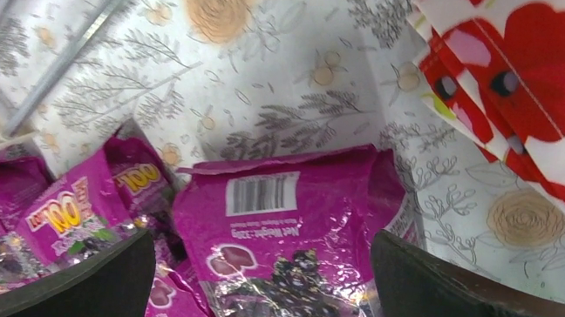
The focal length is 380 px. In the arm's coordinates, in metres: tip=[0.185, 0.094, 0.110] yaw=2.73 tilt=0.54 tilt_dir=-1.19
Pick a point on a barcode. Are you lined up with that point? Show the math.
Barcode: pixel (262, 193)
Where the gripper would land: (303, 180)
Offset right in the picture ~ -0.023 m
Offset up in the picture ~ -0.013 m
Picture right, in the arm's axes = (cos(yaw), sin(yaw)) = (cos(2.73), sin(2.73)) = (-0.916, 0.400)
Picture up, in the arm's axes = (-sin(yaw), cos(yaw)) = (-0.400, -0.916)
Move = offset right * picture right + offset up * picture up = -0.023 * (-0.916, 0.400) + (-0.013) * (-0.400, -0.916) = (0.026, 0.003) m
New position = tip + move = (0.185, 0.094) + (0.026, 0.003) = (0.211, 0.097) m
Distance to move = sqrt(0.026**2 + 0.003**2) = 0.026 m
Lined up (within 0.02 m)? 0.026 >= 0.02, so no
